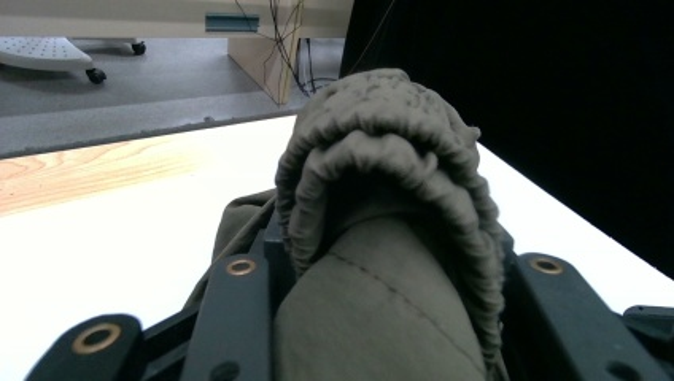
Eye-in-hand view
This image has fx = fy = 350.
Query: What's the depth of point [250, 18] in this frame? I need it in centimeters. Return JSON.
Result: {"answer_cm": 134.1}
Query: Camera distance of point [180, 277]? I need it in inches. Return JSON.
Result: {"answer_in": 9.6}
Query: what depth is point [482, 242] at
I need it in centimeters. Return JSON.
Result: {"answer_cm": 6.8}
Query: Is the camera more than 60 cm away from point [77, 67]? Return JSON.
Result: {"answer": true}
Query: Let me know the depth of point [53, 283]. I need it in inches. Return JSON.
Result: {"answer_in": 8.7}
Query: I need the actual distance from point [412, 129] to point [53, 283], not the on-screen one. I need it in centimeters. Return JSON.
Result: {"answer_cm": 26.1}
